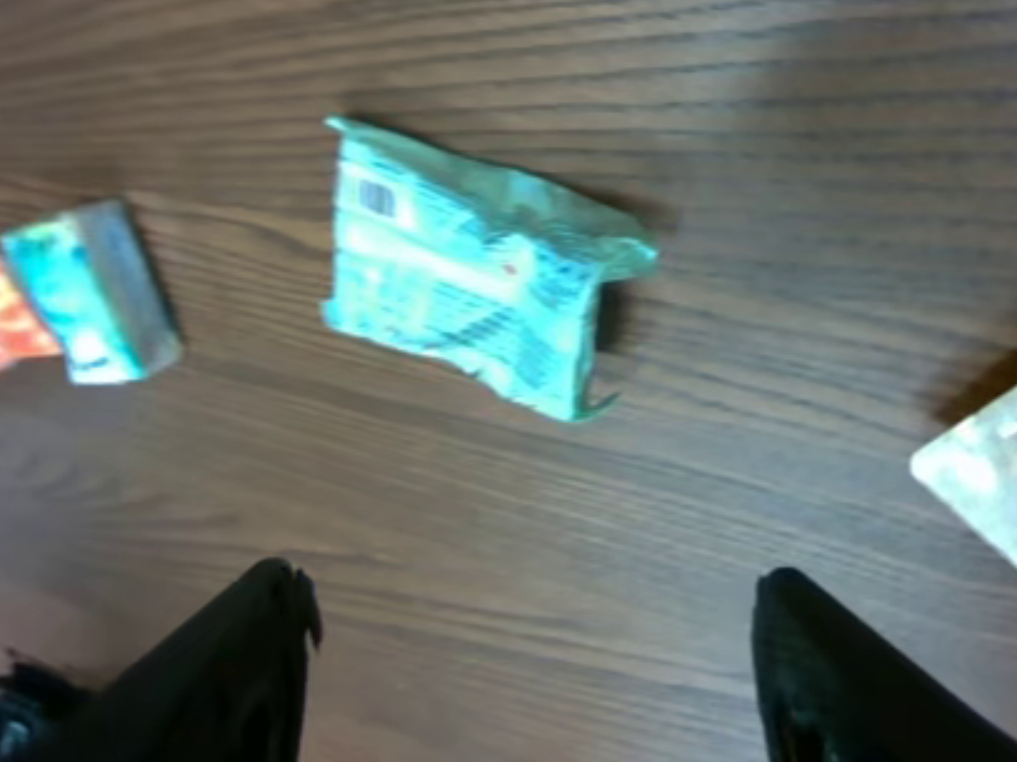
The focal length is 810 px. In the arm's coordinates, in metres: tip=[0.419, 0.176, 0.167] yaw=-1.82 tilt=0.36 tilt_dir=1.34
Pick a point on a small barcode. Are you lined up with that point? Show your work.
Small barcode: at (376, 198)
Where the gripper would land: (759, 200)
Error right in the image ≈ -0.117 m
Error up in the image ≈ -0.006 m
Image right, in the arm's axes = (cos(yaw), sin(yaw)) = (cos(-1.82), sin(-1.82)) = (-0.247, -0.969)
Image up, in the arm's axes = (-sin(yaw), cos(yaw)) = (0.969, -0.247)
Move = error right × image right + error up × image up = -0.117 × (-0.247, -0.969) + (-0.006) × (0.969, -0.247) = (0.023, 0.115) m
New position = tip + move = (0.419, 0.176) + (0.023, 0.115) = (0.442, 0.291) m
Length of the move = √(0.023² + 0.115²) = 0.117 m
Lined up (within 0.02 m)? 0.117 ≥ 0.02, so no
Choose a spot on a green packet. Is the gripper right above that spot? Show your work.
Green packet: at (483, 253)
Where the gripper would land: (759, 200)
Error right in the image ≈ -0.076 m
Error up in the image ≈ -0.017 m
Image right, in the arm's axes = (cos(yaw), sin(yaw)) = (cos(-1.82), sin(-1.82)) = (-0.247, -0.969)
Image up, in the arm's axes = (-sin(yaw), cos(yaw)) = (0.969, -0.247)
Move = error right × image right + error up × image up = -0.076 × (-0.247, -0.969) + (-0.017) × (0.969, -0.247) = (0.002, 0.078) m
New position = tip + move = (0.419, 0.176) + (0.002, 0.078) = (0.421, 0.254) m
Length of the move = √(0.002² + 0.078²) = 0.078 m
Lined up (within 0.02 m)? 0.078 ≥ 0.02, so no
